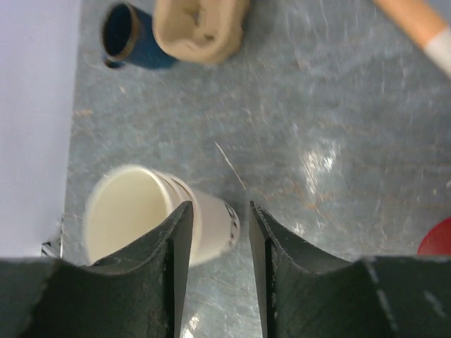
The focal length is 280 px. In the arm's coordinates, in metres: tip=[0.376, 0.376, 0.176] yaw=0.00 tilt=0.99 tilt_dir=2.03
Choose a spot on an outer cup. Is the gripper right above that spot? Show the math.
Outer cup: at (130, 201)
Where the gripper would land: (309, 186)
Offset right in the image ≈ -0.111 m
Offset up in the image ≈ -0.007 m
Image right, in the arm's axes = (cos(yaw), sin(yaw)) = (cos(0.00), sin(0.00)) = (1.000, 0.000)
Image up, in the arm's axes = (-sin(yaw), cos(yaw)) = (0.000, 1.000)
Move = offset right × image right + offset up × image up = -0.111 × (1.000, 0.000) + (-0.007) × (0.000, 1.000) = (-0.111, -0.007) m
Target = tip + move = (0.376, 0.376) + (-0.111, -0.007) = (0.265, 0.369) m
Distance to move = √((-0.111)² + (-0.007)²) = 0.111 m
Lined up (within 0.02 m)? 0.111 ≥ 0.02, so no
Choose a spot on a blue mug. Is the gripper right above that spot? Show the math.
Blue mug: at (125, 28)
Where the gripper would land: (309, 186)
Offset right in the image ≈ -0.210 m
Offset up in the image ≈ 0.195 m
Image right, in the arm's axes = (cos(yaw), sin(yaw)) = (cos(0.00), sin(0.00)) = (1.000, 0.000)
Image up, in the arm's axes = (-sin(yaw), cos(yaw)) = (0.000, 1.000)
Move = offset right × image right + offset up × image up = -0.210 × (1.000, 0.000) + 0.195 × (0.000, 1.000) = (-0.210, 0.195) m
Target = tip + move = (0.376, 0.376) + (-0.210, 0.195) = (0.166, 0.571) m
Distance to move = √((-0.210)² + 0.195²) = 0.287 m
Lined up (within 0.02 m)? 0.287 ≥ 0.02, so no
